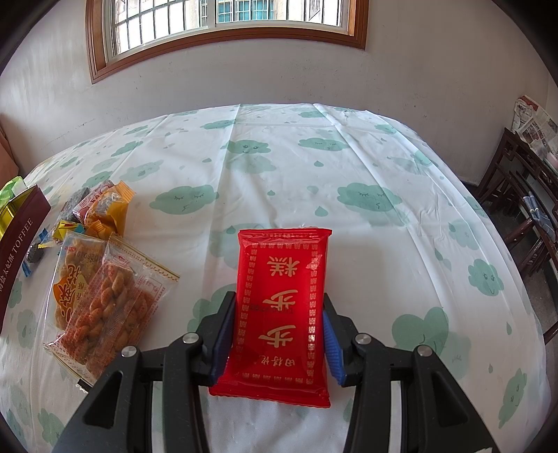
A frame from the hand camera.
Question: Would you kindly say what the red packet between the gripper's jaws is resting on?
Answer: The red packet is resting on the table.

Question: Please compare the spot at pixel 384,86 and the cloud-print tablecloth at 384,244 and say which is nearer to the camera.
Answer: The cloud-print tablecloth at 384,244

Question: For this photo, is the red snack pack at 283,307 or the spot at pixel 311,95 closer to the camera?
Answer: The red snack pack at 283,307

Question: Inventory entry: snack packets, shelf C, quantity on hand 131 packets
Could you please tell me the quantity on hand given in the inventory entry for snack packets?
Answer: 131 packets

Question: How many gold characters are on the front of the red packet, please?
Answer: Three

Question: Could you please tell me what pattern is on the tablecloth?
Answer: Green cloud-like shapes

Question: How far from the camera would you say the spot at pixel 191,168 is? No need to be exact.
Answer: About 23 cm

